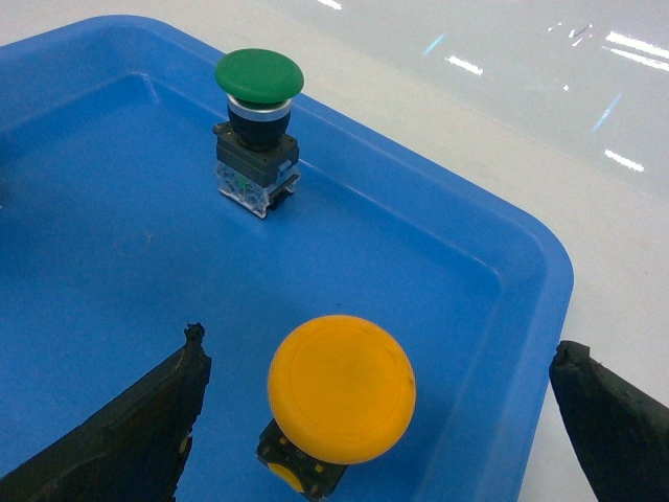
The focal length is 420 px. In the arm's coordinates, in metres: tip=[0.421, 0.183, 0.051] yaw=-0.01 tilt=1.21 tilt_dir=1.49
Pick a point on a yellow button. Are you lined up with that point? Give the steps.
Yellow button: pixel (342, 389)
Spot straight below the gripper: (372, 367)
Gap right in the picture ≈ -0.008 m
Gap up in the picture ≈ -0.006 m
Picture right, in the arm's axes = (cos(yaw), sin(yaw)) = (cos(-0.01), sin(-0.01)) = (1.000, -0.010)
Picture up, in the arm's axes = (-sin(yaw), cos(yaw)) = (0.010, 1.000)
Move = gap right × picture right + gap up × picture up = -0.008 × (1.000, -0.010) + (-0.006) × (0.010, 1.000) = (-0.008, -0.006) m
New position = tip + move = (0.421, 0.183) + (-0.008, -0.006) = (0.413, 0.177) m
Length of the move = √((-0.008)² + (-0.006)²) = 0.010 m
Lined up (within 0.02 m)? 0.010 < 0.02, so yes
